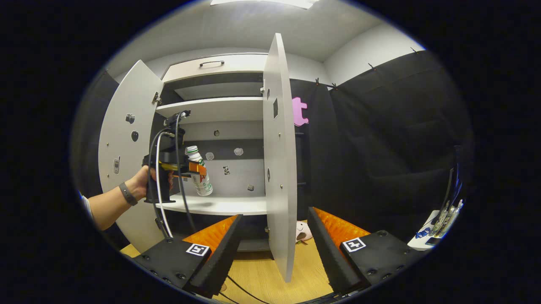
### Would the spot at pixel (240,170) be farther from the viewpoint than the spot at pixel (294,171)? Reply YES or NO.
YES.

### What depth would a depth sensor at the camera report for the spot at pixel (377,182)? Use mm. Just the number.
673

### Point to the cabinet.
(219,107)

